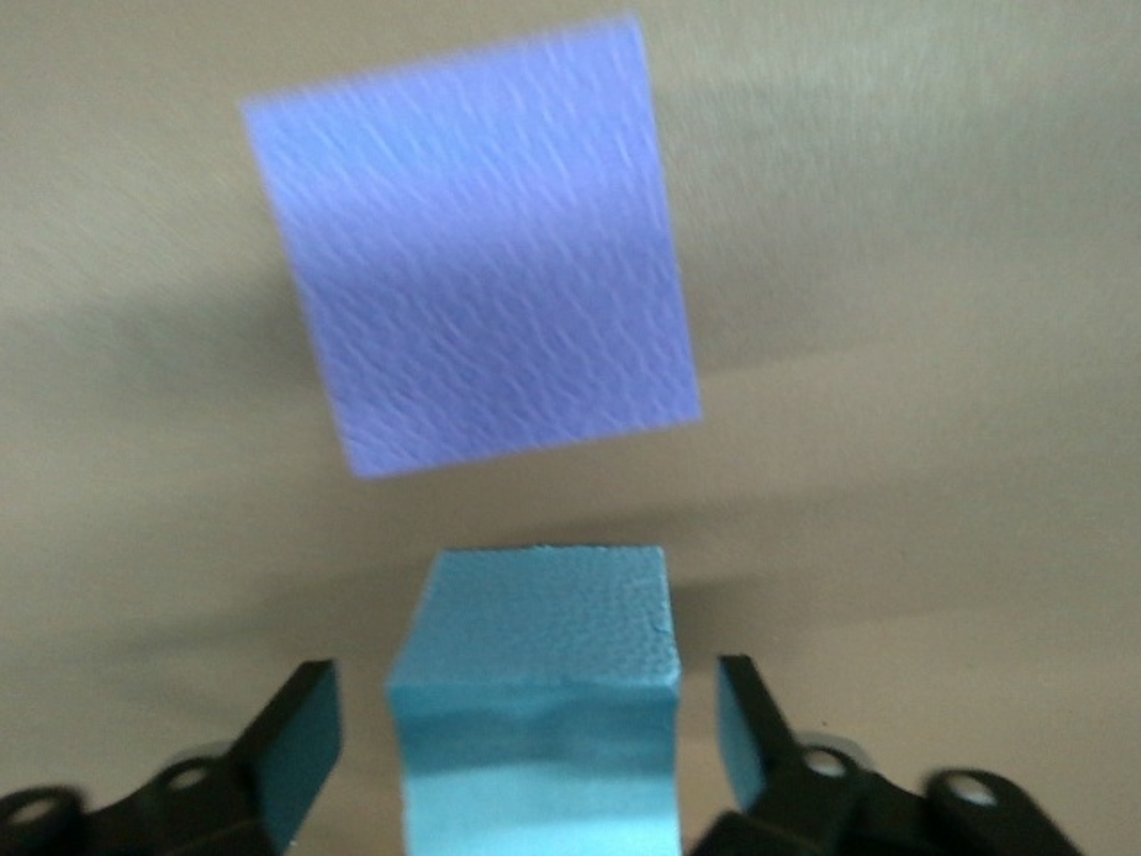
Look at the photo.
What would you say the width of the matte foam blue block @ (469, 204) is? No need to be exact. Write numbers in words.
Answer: Four inches
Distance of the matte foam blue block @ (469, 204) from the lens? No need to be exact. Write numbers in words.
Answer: Six inches
